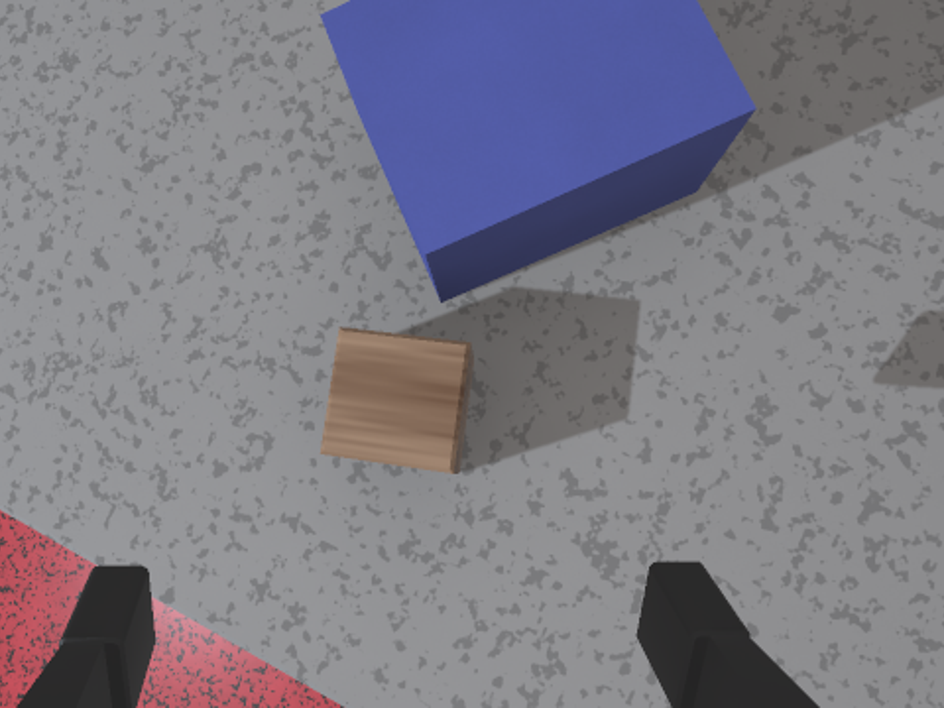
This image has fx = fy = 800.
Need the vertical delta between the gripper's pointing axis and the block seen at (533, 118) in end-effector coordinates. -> Target offset 6.0 centimeters up.
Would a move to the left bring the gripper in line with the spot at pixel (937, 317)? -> no
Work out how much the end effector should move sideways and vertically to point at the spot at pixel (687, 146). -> Shift it 6.7 centimeters to the right and 5.4 centimeters up.
